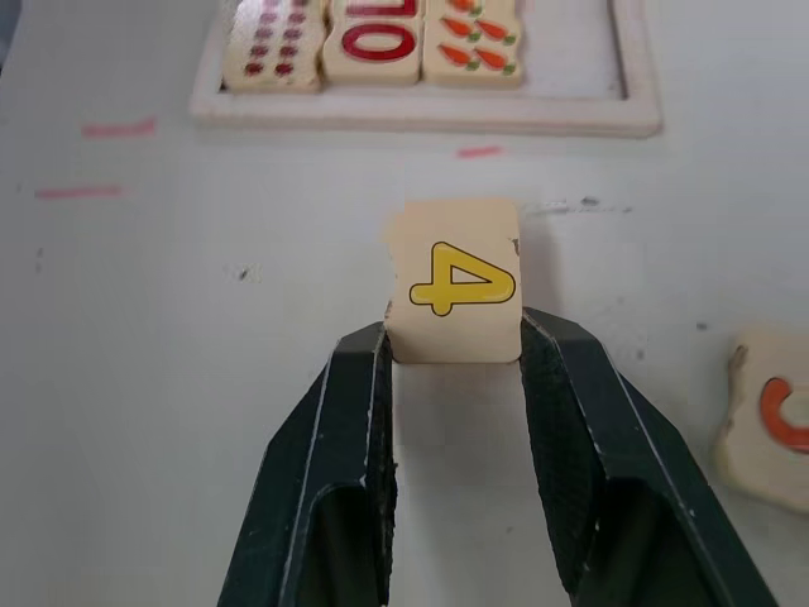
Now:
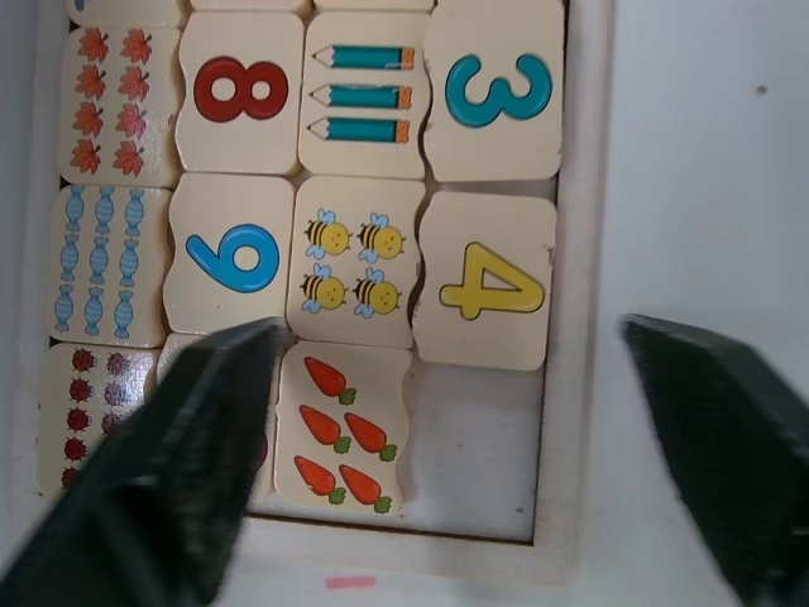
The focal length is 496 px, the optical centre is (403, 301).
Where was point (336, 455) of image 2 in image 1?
[470, 43]
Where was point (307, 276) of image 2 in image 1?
out of view
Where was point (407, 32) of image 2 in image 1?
out of view
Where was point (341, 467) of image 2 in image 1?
[475, 49]
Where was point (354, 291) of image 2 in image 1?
out of view
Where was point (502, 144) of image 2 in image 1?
out of view
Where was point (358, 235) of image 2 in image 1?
out of view
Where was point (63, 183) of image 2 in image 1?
out of view
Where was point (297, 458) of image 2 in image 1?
[440, 46]
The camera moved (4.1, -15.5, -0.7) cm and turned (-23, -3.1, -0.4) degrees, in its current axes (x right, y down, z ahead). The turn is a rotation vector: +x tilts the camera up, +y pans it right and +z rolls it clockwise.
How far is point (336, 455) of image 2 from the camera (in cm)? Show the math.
Match in image 1: (470, 43)
Lens distortion: small
With the camera's turn undone = (470, 43) rotated by (23, 3.1, 0.4) degrees = (534, -305)
Shift in y = -305 − 455 = -760 px
Pixels from centre = -305 − 301 = -606 px
Depth = (focal length × move down − pixels from centre × move ahead) ÷ shift = (496 × (-15.5) − (-606) × (-0.7)) ÷ (-760) = (-7688 − 424.2) ÷ (-760) = -8112.2 ÷ (-760) = 10.7 cm
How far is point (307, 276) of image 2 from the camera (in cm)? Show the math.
Match in image 1: out of view, so can't triangulate
Estimated depth ≈ 10.5 cm
